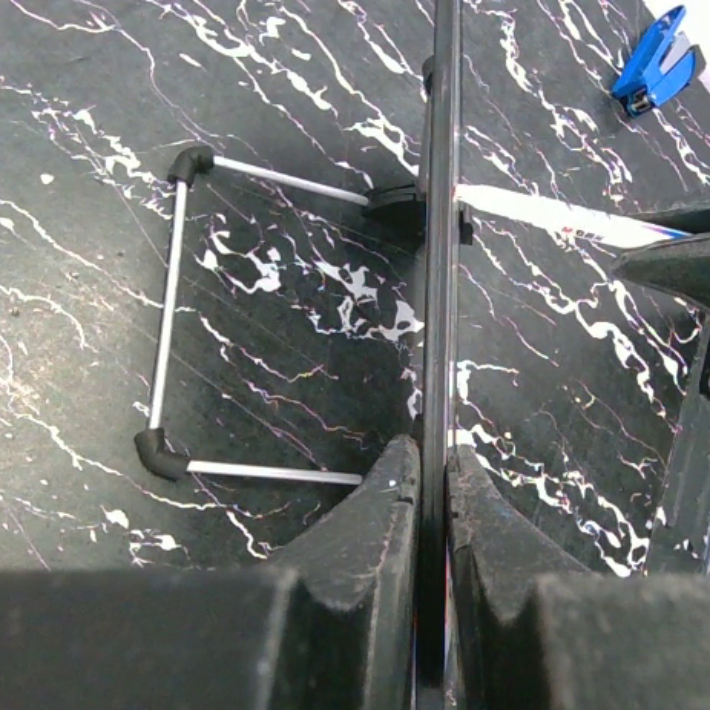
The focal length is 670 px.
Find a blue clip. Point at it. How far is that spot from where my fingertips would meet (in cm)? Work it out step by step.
Where the fingertips would meet: pixel (431, 454), depth: about 14.9 cm
Blue clip: pixel (667, 62), depth: about 60.6 cm
Forward = object depth - fingertip depth = 60.6 - 14.9 = 45.7 cm
Right of the fingertips: about 21.1 cm
Down from the fingertips: about -30.6 cm
Distance = sqrt(forward^2 + right^2 + down^2) = sqrt(45.7^2 + 21.1^2 + (-30.6)^2) = 58.9 cm
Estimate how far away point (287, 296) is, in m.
0.34
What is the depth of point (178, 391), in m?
0.29
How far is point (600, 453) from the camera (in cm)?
45.5
